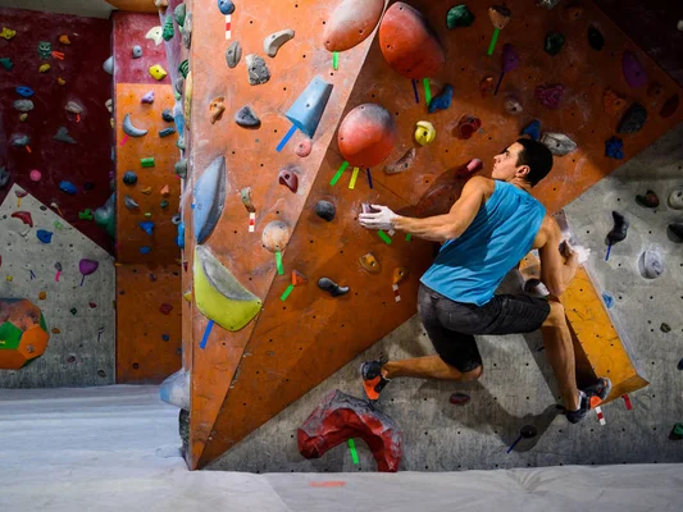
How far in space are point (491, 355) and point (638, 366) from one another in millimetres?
634

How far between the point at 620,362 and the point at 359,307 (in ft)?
3.65

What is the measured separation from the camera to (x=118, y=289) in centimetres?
630

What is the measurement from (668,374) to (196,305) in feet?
6.44

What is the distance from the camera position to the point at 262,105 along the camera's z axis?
2.94 metres

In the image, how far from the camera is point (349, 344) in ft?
9.97

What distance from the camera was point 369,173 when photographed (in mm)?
2923

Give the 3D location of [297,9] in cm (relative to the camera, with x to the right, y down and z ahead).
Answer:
(-16, -92, 290)

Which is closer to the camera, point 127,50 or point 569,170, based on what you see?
point 569,170

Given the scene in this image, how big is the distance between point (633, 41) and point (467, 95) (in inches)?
28.7

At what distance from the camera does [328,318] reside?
3.00 metres

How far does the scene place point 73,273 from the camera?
20.3 ft

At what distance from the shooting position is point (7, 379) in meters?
5.97

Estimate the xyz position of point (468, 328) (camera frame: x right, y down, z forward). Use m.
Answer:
(0.47, 0.27, 2.90)

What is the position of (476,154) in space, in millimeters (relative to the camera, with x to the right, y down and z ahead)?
(517, -391, 2998)

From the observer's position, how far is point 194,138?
300 centimetres

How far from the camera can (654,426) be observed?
3260 millimetres

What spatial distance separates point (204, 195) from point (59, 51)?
3.58m

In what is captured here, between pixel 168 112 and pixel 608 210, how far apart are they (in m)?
3.49

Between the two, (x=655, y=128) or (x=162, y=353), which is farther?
(x=162, y=353)

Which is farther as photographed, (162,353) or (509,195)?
(162,353)
